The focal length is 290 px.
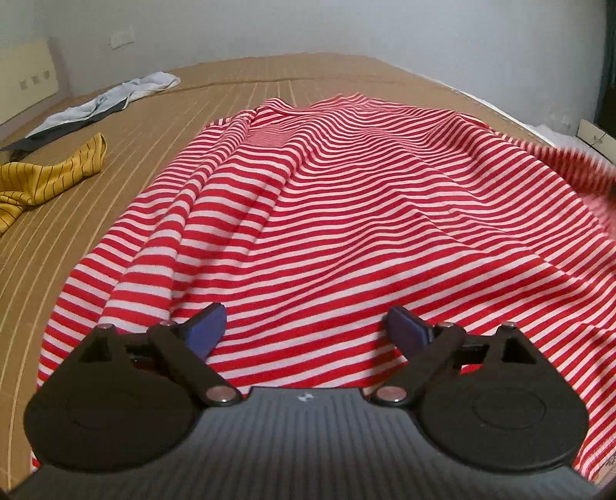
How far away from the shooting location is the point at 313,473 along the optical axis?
4.1 centimetres

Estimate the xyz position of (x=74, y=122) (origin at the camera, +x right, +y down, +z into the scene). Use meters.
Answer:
(-0.629, -0.344, 0.529)

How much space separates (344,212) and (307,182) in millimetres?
51

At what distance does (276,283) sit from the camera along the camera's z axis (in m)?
0.167

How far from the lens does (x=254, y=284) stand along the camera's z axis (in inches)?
6.54

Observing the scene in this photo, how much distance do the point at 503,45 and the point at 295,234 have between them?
2.326 metres

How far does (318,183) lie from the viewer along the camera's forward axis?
0.796 feet

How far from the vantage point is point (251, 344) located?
0.446ft

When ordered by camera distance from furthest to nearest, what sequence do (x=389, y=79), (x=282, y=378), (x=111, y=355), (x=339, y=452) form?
1. (x=389, y=79)
2. (x=282, y=378)
3. (x=111, y=355)
4. (x=339, y=452)

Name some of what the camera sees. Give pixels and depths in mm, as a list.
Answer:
- shirt (347, 215): 210 mm
- tan ribbed mat (96, 215): 231 mm

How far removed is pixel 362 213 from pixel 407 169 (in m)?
0.083

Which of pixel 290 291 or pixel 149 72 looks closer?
pixel 290 291

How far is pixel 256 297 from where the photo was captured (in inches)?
6.29

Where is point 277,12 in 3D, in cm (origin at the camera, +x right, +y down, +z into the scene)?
(-17.3, -133.5, 120.9)

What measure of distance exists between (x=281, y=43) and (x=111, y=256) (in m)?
1.681

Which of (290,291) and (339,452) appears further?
(290,291)

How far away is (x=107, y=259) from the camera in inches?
6.09

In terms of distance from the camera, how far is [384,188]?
23.3 centimetres
